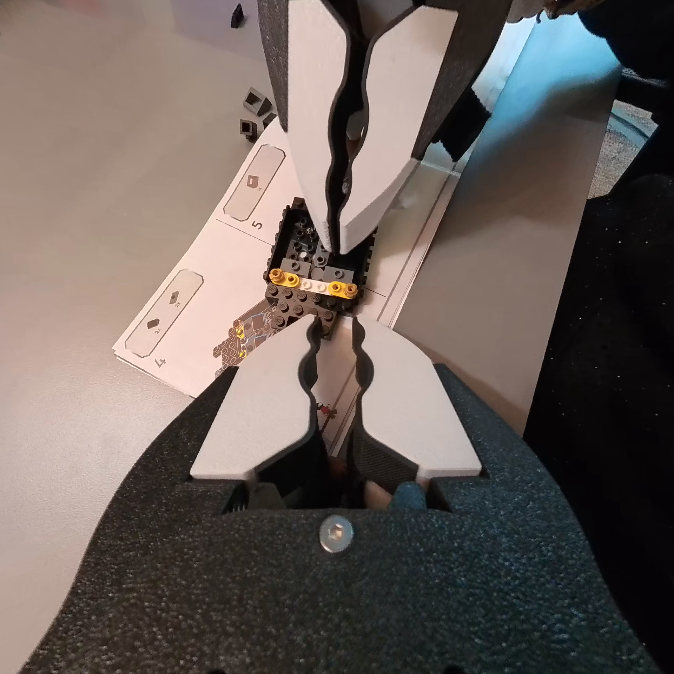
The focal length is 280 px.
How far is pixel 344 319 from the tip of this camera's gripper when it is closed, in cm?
1.1

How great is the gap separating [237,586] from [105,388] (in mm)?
145

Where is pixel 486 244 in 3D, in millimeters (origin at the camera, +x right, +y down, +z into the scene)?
(88, -55, 168)

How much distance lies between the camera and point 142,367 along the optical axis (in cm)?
14.8

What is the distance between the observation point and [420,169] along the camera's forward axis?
184 mm

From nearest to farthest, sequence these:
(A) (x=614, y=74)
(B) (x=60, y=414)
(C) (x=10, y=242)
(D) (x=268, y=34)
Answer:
(D) (x=268, y=34) < (B) (x=60, y=414) < (C) (x=10, y=242) < (A) (x=614, y=74)

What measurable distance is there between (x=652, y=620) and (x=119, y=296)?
28.9 cm

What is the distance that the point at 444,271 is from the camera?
6.41 inches

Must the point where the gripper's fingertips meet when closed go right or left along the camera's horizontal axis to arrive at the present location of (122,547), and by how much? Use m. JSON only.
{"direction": "left", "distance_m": 0.039}

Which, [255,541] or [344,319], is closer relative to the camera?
[255,541]

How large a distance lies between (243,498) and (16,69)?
36.9 centimetres

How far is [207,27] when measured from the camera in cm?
23.3

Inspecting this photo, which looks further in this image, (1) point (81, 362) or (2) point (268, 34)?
(1) point (81, 362)

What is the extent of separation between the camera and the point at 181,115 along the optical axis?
20.3cm

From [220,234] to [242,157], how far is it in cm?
6.2

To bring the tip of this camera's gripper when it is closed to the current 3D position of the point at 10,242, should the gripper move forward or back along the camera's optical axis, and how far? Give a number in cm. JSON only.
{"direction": "forward", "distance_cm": 2.8}

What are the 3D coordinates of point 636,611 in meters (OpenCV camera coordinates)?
(0.124, 0.114, 0.117)

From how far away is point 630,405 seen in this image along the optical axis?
0.448ft

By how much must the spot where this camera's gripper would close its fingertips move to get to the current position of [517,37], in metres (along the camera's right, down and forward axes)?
(0.142, -0.226, 0.078)

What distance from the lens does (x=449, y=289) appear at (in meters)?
0.159

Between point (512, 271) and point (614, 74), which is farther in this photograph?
point (614, 74)

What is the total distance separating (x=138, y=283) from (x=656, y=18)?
332mm

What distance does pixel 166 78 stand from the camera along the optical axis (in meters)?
0.215

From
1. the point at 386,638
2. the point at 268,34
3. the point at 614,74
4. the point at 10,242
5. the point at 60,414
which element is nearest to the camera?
the point at 386,638

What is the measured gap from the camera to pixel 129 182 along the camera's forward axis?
0.185 meters

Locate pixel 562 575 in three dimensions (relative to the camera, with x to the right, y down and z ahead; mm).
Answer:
(38, 40, 47)

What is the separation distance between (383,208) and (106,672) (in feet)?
0.488
